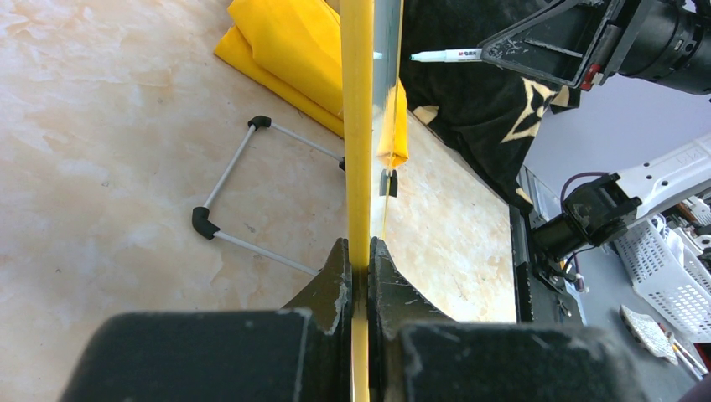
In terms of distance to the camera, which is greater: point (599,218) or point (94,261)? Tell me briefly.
Point (599,218), it's more distant.
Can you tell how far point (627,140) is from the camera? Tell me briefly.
Looks like 78.7 cm.
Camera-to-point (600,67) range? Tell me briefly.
I'd estimate 28.4 cm.
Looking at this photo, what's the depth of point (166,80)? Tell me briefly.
It's roughly 32.1 cm from the lens.
